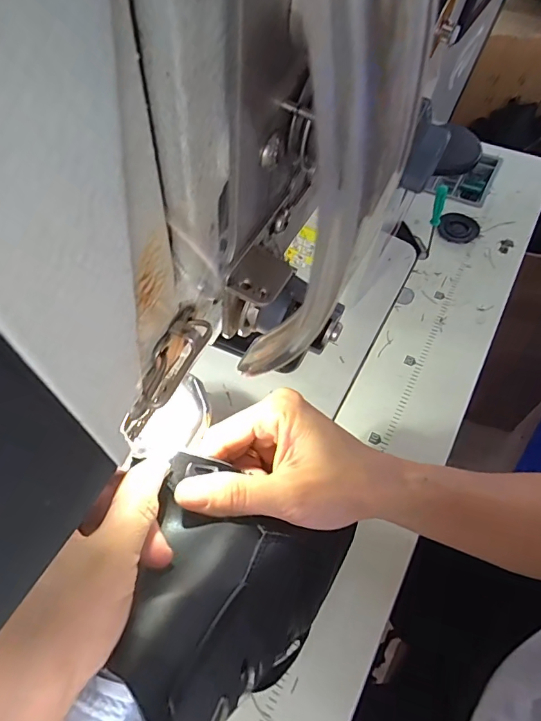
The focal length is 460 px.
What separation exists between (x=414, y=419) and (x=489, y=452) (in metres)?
0.82

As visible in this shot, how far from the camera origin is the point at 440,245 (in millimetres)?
572

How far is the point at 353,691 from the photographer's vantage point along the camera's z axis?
13.71 inches

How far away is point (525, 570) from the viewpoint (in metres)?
0.34

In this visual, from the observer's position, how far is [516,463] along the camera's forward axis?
3.702 feet

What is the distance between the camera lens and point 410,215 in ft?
1.96

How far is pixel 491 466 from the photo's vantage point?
1.13m

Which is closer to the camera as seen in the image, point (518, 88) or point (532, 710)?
point (532, 710)

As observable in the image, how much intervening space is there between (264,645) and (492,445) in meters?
1.07

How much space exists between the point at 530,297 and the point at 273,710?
0.72m

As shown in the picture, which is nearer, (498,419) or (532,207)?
(532,207)

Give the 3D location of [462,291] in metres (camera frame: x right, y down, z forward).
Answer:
(0.226, -0.081, 0.533)

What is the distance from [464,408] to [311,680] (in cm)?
27.6

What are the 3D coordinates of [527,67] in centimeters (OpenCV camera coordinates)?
(62.6, -71.2, 110.2)

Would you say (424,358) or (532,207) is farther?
(532,207)

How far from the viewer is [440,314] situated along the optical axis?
51.8cm

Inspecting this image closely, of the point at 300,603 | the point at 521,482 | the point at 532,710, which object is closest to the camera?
the point at 300,603

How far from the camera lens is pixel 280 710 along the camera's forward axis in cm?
34.5

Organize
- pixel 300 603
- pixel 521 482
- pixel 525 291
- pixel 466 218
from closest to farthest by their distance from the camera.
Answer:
pixel 300 603
pixel 521 482
pixel 466 218
pixel 525 291

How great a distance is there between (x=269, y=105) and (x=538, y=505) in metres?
0.34

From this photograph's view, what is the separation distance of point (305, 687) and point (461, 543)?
0.546 ft

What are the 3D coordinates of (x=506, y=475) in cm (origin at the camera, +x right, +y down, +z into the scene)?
(18.2, 8.9, 35.0)

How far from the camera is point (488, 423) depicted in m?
1.23
